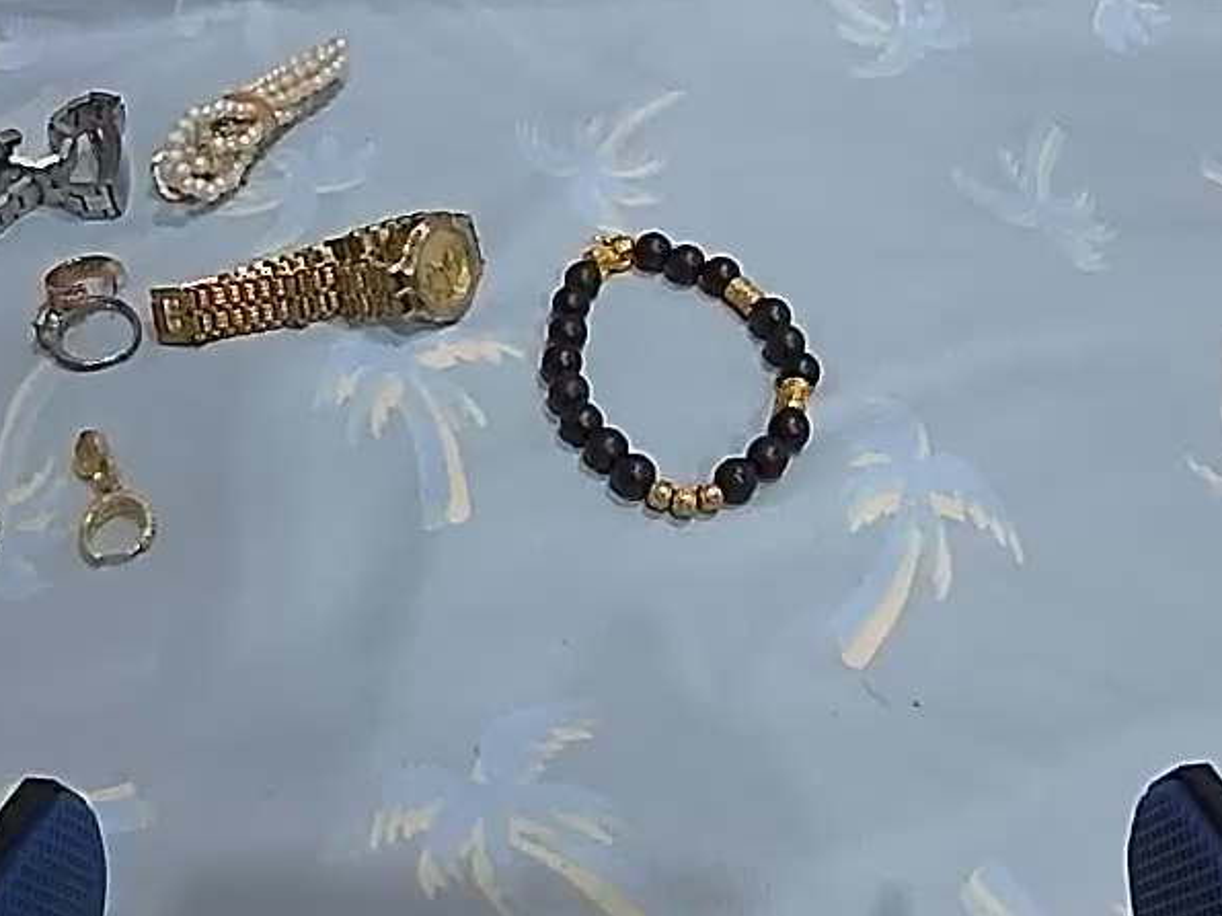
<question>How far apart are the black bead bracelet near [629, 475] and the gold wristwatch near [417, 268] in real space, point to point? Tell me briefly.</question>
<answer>Roughly 6 cm in a straight line.</answer>
